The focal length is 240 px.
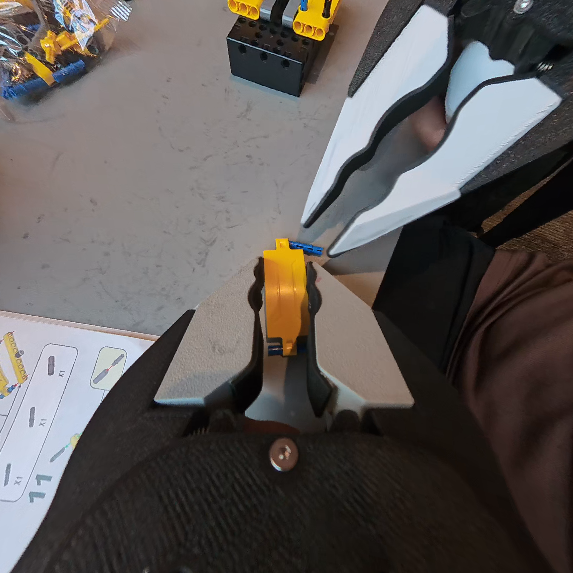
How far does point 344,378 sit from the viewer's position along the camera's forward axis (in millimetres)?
69

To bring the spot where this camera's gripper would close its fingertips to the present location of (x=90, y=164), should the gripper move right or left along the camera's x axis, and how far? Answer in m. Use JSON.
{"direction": "left", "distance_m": 0.132}

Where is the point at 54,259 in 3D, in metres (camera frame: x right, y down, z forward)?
(-0.140, -0.017, 0.145)

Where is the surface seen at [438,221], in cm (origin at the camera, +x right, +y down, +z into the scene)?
(17.8, -7.6, 28.1)

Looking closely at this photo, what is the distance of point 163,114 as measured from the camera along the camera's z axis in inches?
6.95

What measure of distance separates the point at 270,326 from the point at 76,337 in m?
0.109

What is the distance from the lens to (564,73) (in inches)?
3.35

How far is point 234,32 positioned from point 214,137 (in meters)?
0.072

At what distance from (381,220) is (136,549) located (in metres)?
0.130

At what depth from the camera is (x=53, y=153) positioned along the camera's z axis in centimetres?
16.3

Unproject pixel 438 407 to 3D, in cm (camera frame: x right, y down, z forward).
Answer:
(3.9, 3.1, 6.2)

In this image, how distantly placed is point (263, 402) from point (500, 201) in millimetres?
833

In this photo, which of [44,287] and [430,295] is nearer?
[44,287]

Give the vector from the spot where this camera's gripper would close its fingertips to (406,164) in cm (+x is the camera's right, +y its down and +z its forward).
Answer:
(9.1, -7.7, 2.9)

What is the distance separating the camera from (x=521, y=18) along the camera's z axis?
8.7cm

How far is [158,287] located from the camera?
146 millimetres

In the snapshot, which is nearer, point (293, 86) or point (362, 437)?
point (362, 437)

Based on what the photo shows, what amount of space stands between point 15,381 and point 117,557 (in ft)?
0.480

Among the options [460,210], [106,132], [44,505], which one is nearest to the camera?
[44,505]

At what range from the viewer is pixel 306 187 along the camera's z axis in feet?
0.558

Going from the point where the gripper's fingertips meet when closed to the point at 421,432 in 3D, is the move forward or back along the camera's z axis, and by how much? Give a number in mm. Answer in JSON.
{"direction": "back", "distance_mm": 95}

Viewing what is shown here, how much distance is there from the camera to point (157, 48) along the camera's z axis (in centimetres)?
19.1

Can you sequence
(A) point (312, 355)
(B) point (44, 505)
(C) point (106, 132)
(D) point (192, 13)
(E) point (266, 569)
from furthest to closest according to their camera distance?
(D) point (192, 13) > (C) point (106, 132) > (B) point (44, 505) > (A) point (312, 355) > (E) point (266, 569)

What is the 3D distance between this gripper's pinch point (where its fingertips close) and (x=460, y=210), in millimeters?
784

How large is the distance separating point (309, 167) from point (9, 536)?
0.254 meters

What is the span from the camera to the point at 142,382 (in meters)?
0.068

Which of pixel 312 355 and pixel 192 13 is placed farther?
pixel 192 13
